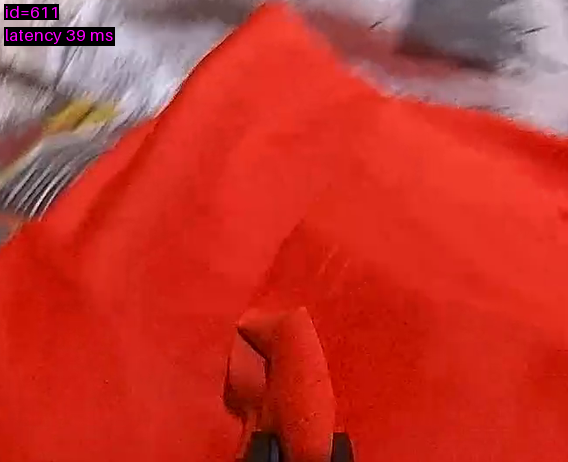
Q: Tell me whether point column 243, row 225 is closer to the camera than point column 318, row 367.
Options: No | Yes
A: No
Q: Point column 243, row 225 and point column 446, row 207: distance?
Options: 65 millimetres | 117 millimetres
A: 65 millimetres
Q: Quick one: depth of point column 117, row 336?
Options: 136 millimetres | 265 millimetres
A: 136 millimetres
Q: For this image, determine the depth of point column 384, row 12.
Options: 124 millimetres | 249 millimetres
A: 249 millimetres
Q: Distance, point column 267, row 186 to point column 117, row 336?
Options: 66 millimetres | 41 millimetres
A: 66 millimetres
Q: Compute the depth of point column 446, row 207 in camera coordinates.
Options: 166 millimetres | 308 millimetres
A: 166 millimetres
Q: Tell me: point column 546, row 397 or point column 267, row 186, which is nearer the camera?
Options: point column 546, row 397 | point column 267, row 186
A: point column 546, row 397
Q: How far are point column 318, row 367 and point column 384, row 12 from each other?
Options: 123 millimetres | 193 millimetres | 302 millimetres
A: 193 millimetres
